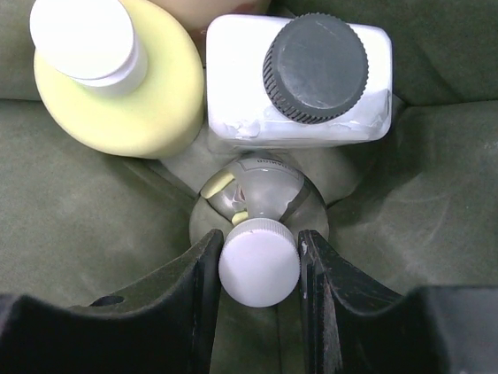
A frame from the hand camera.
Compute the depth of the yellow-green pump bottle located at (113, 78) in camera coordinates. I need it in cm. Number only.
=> 12.2
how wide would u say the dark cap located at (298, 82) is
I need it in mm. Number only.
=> 37
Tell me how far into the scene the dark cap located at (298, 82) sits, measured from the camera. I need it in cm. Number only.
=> 11.7
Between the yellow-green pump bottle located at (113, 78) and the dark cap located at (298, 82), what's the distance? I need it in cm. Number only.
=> 6.5
